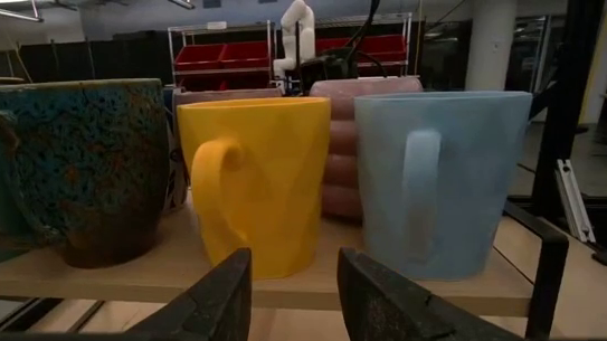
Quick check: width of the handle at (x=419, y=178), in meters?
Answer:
0.014 m
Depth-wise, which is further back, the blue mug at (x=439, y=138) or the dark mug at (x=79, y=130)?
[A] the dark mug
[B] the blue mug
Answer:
[A]
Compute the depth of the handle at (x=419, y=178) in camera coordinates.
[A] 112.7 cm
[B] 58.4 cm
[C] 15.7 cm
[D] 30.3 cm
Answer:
[C]
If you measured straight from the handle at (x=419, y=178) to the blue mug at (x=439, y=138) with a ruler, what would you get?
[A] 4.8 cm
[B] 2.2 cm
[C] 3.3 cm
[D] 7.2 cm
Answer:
[B]
